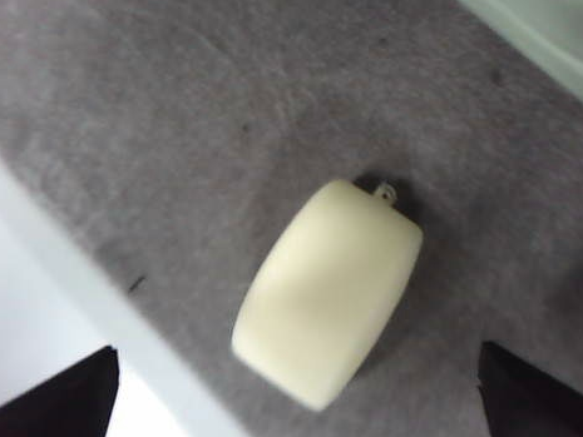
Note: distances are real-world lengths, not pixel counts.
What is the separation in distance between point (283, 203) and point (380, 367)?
6.3 cm

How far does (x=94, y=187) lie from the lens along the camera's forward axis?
0.22 m

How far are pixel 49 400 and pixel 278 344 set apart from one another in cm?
6.9

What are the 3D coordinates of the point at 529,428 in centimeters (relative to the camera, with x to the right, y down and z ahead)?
(4.2, 3.7, 9.8)

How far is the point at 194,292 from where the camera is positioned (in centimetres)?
20.3

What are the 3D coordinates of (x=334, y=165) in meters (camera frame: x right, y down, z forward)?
(0.014, -0.017, 0.185)

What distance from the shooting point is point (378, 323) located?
0.15m

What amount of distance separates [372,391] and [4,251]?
15.6 cm

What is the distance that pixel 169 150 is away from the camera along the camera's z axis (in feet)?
0.67

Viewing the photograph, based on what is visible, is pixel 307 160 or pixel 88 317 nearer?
pixel 307 160

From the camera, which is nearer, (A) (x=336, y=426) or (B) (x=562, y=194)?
(B) (x=562, y=194)

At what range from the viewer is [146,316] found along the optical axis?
0.21 m

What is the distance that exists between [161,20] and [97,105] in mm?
40

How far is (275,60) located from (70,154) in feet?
0.29

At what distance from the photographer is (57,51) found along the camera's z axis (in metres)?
0.22

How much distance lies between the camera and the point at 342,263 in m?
0.15

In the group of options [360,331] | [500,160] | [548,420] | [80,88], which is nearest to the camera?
[548,420]

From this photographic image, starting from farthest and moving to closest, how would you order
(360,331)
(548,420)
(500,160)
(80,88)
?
(80,88) > (500,160) > (360,331) > (548,420)

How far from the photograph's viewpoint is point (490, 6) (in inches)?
4.76

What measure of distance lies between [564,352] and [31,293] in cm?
19.4

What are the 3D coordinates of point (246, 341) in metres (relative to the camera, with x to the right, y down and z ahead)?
(-0.013, 0.035, 0.159)

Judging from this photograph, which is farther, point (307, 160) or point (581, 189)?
point (307, 160)

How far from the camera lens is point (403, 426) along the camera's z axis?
7.10 inches
